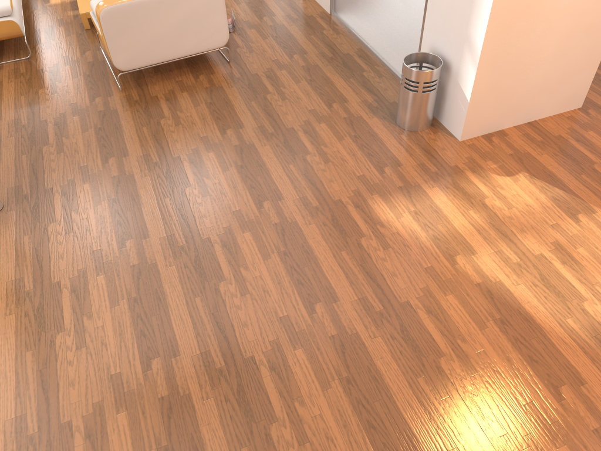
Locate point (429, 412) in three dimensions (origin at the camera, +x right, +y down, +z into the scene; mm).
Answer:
(535, 776, 2160)

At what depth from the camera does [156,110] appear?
12.5 feet

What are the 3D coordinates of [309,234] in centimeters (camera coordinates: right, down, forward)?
(5, 5, 289)

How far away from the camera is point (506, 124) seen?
3.50 m

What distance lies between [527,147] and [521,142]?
6 centimetres

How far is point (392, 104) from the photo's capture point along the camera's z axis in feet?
12.4

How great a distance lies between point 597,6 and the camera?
309 centimetres

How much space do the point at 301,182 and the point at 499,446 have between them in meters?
1.79

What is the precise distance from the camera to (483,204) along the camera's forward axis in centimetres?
302

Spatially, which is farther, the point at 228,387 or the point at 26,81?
the point at 26,81

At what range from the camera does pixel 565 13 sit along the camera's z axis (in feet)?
9.96

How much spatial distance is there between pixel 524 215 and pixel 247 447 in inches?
77.2

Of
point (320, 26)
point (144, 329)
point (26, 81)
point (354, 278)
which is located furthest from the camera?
point (320, 26)

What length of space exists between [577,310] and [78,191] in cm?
284

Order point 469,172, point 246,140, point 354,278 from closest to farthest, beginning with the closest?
point 354,278
point 469,172
point 246,140

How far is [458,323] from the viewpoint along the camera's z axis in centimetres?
246

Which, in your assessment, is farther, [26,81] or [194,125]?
[26,81]

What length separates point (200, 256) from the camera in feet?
9.18

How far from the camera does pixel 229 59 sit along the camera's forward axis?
431 cm

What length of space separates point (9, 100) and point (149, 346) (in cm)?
264

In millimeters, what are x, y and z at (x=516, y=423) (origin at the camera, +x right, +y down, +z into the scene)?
(878, 806, 2118)

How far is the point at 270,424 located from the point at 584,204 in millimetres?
2173

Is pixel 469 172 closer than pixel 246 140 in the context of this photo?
Yes
